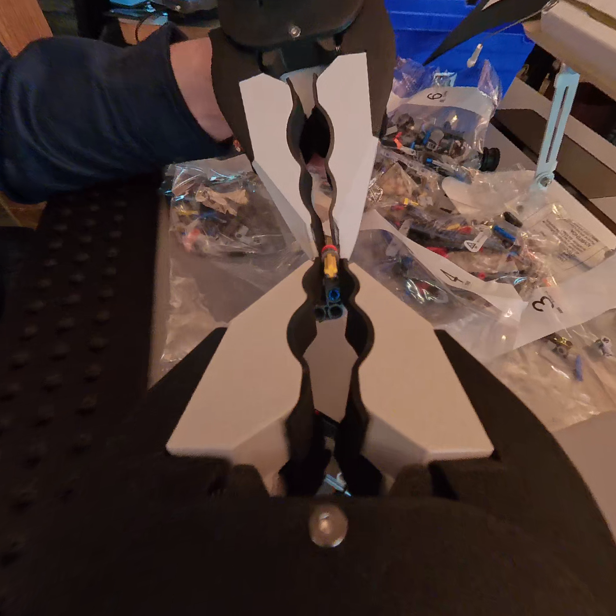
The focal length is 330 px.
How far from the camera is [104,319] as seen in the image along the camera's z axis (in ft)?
0.826

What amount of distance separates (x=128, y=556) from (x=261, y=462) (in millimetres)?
26

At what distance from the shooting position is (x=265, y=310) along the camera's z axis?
4.05 inches

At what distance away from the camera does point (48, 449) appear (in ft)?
0.665

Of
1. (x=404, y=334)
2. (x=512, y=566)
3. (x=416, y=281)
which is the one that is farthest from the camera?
(x=416, y=281)

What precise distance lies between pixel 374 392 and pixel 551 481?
0.036 meters

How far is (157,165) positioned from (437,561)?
1.237 ft

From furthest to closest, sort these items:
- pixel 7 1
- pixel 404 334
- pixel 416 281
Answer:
pixel 7 1 → pixel 416 281 → pixel 404 334

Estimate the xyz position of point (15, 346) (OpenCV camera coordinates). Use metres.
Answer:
(-0.194, 0.025, 0.240)

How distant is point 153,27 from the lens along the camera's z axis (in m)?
0.589

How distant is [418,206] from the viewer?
0.342 metres

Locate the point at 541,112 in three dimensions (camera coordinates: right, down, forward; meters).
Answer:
(0.419, -0.348, 0.546)

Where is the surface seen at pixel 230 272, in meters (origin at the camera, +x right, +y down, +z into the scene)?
(-0.069, -0.033, 0.307)

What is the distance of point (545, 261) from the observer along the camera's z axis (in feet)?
1.020

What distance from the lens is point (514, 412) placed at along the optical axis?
2.72 inches

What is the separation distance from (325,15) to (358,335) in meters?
0.154

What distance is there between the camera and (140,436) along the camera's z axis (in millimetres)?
69

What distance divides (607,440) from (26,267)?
0.460 metres

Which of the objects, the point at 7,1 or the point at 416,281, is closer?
the point at 416,281

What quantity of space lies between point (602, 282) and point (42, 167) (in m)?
0.515

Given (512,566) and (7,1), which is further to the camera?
(7,1)

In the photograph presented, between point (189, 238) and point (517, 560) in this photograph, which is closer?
point (517, 560)

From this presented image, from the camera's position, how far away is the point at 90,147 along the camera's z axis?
0.988 feet
